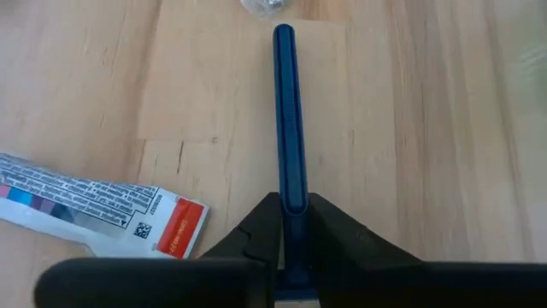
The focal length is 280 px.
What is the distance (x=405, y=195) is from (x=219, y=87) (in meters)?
0.092

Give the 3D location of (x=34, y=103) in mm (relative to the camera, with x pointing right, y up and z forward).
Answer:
(-106, 23, 123)

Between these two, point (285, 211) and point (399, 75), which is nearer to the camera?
point (285, 211)

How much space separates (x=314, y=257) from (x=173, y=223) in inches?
2.03

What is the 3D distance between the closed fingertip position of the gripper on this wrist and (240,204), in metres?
0.023

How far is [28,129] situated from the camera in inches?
4.73

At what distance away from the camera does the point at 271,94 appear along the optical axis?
0.409ft

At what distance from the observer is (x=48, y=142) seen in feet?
0.389

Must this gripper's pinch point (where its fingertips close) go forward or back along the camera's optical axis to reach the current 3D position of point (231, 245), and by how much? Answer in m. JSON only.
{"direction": "back", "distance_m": 0.045}

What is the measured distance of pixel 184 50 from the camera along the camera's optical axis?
13.0 cm

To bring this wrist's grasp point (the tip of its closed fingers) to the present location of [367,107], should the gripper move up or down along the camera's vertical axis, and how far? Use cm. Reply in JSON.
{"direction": "up", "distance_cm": 4.0}

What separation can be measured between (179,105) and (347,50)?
0.269 ft

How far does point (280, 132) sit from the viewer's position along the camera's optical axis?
0.105m

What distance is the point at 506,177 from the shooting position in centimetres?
11.5

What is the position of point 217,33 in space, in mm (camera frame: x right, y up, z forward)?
(-26, 58, 133)

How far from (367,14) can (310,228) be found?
0.108 m

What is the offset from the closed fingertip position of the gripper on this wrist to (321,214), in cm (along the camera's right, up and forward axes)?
(0.4, 0.1, -2.5)

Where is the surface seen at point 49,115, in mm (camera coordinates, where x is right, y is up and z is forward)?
(-98, 18, 122)

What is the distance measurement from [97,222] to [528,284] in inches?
4.28

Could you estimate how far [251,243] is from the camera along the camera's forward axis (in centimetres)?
6.5

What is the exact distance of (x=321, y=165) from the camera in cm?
11.6

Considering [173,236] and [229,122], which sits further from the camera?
[229,122]

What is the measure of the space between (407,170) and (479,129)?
0.129ft

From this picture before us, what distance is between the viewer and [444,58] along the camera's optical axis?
130 mm

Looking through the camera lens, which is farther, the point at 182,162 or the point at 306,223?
the point at 182,162
